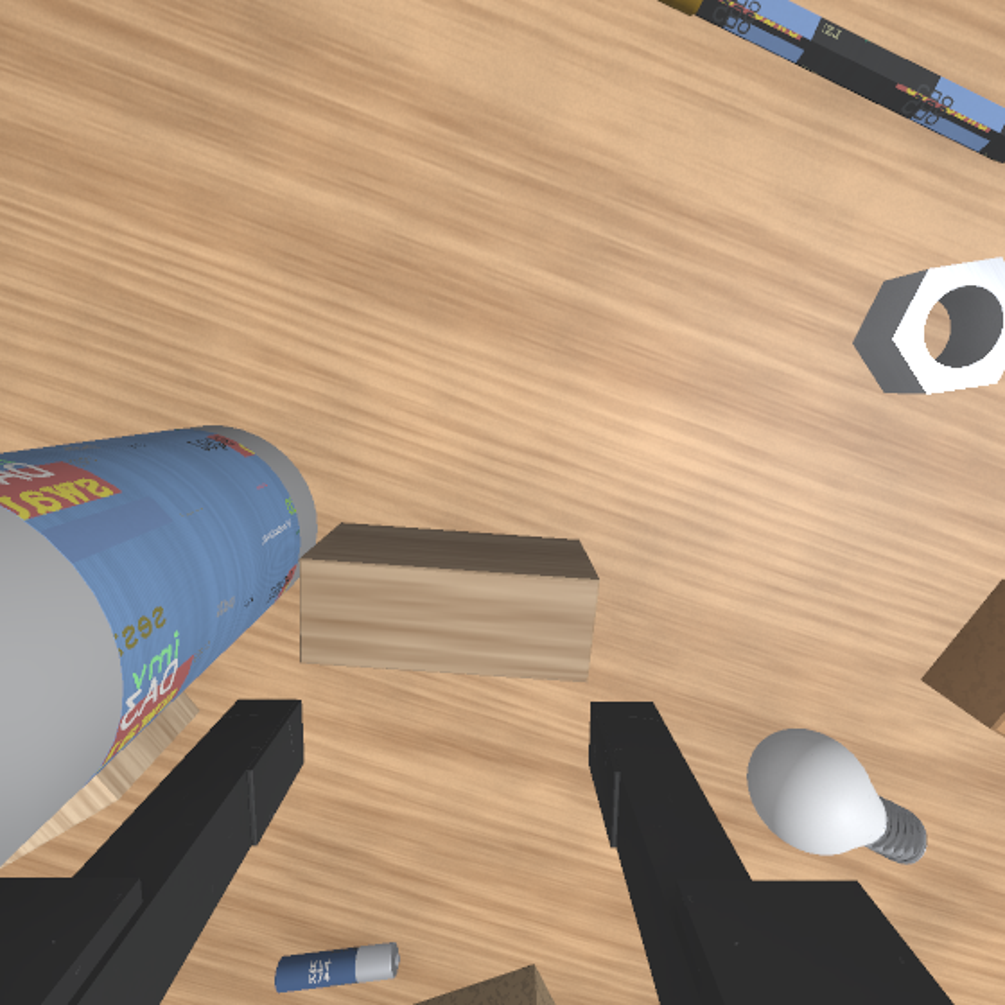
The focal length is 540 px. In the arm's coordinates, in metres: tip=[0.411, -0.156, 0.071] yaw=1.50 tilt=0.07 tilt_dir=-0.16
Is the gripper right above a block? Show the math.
Block: pixel (447, 602)
Where the gripper would land: (456, 668)
Offset right in the image: about -0.001 m
Offset up in the image: about 0.019 m
Image right, in the arm's axes = (cos(yaw), sin(yaw)) = (cos(1.50), sin(1.50)) = (0.071, 0.997)
Image up, in the arm's axes = (-sin(yaw), cos(yaw)) = (-0.997, 0.071)
Move = offset right * image right + offset up * image up = -0.001 * (0.071, 0.997) + 0.019 * (-0.997, 0.071) = (-0.019, 0.000) m
Goal = tip + move = (0.411, -0.156) + (-0.019, 0.000) = (0.392, -0.156) m
Length of the move = sqrt((-0.019)^2 + 0.000^2) = 0.019 m
Lined up (within 0.02 m)? 0.019 < 0.02, so yes
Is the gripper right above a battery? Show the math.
Battery: pixel (336, 968)
Where the gripper would land: (456, 668)
Offset right in the image: about -0.046 m
Offset up in the image: about -0.138 m
Image right, in the arm's axes = (cos(yaw), sin(yaw)) = (cos(1.50), sin(1.50)) = (0.071, 0.997)
Image up, in the arm's axes = (-sin(yaw), cos(yaw)) = (-0.997, 0.071)
Move = offset right * image right + offset up * image up = -0.046 * (0.071, 0.997) + (-0.138) * (-0.997, 0.071) = (0.134, -0.056) m
Goal = tip + move = (0.411, -0.156) + (0.134, -0.056) = (0.545, -0.212) m
Length of the move = sqrt(0.134^2 + (-0.056)^2) = 0.145 m
Lined up (within 0.02 m)? 0.145 >= 0.02, so no
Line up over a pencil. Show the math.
Pencil: pixel (860, 69)
Where the gripper would land: (456, 668)
Offset right in the image: about 0.101 m
Offset up in the image: about 0.151 m
Image right, in the arm's axes = (cos(yaw), sin(yaw)) = (cos(1.50), sin(1.50)) = (0.071, 0.997)
Image up, in the arm's axes = (-sin(yaw), cos(yaw)) = (-0.997, 0.071)
Move = offset right * image right + offset up * image up = 0.101 * (0.071, 0.997) + 0.151 * (-0.997, 0.071) = (-0.143, 0.111) m
Goal = tip + move = (0.411, -0.156) + (-0.143, 0.111) = (0.268, -0.045) m
Length of the move = sqrt((-0.143)^2 + 0.111^2) = 0.181 m
Lined up before the move (within 0.02 m)? 0.181 >= 0.02, so no
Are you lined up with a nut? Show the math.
Nut: pixel (968, 340)
Where the gripper would land: (456, 668)
Offset right in the image: about 0.143 m
Offset up in the image: about 0.086 m
Image right, in the arm's axes = (cos(yaw), sin(yaw)) = (cos(1.50), sin(1.50)) = (0.071, 0.997)
Image up, in the arm's axes = (-sin(yaw), cos(yaw)) = (-0.997, 0.071)
Move = offset right * image right + offset up * image up = 0.143 * (0.071, 0.997) + 0.086 * (-0.997, 0.071) = (-0.076, 0.149) m
Goal = tip + move = (0.411, -0.156) + (-0.076, 0.149) = (0.335, -0.007) m
Length of the move = sqrt((-0.076)^2 + 0.149^2) = 0.167 m
Lined up (within 0.02 m)? 0.167 >= 0.02, so no
